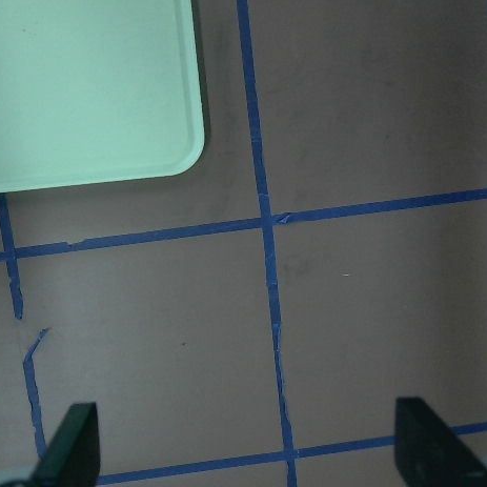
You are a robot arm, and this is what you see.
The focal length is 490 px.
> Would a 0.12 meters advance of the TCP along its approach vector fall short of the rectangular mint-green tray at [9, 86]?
Yes
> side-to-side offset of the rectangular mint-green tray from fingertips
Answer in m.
0.192 meters to the left.
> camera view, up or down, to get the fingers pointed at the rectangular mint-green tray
Up from the camera's view.
